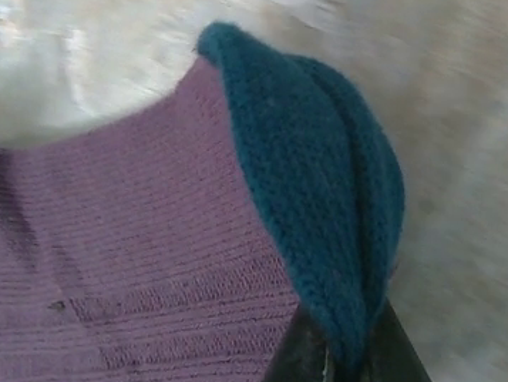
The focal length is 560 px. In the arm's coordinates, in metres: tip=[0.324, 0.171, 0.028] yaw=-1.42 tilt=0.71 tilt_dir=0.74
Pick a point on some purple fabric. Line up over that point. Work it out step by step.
Purple fabric: at (117, 307)
Where the gripper would land: (387, 289)
Gap right in the image ~ -0.072 m
Gap up in the image ~ -0.010 m
Image right, in the arm's axes = (cos(yaw), sin(yaw)) = (cos(-1.42), sin(-1.42)) = (0.150, -0.989)
Image up, in the arm's axes = (-sin(yaw), cos(yaw)) = (0.989, 0.150)
Move = gap right * image right + gap up * image up = -0.072 * (0.150, -0.989) + (-0.010) * (0.989, 0.150) = (-0.021, 0.070) m
New position = tip + move = (0.324, 0.171) + (-0.021, 0.070) = (0.303, 0.241) m
Distance to move = sqrt((-0.021)**2 + 0.070**2) = 0.073 m
Lined up before the move (within 0.02 m)? 0.073 >= 0.02, so no
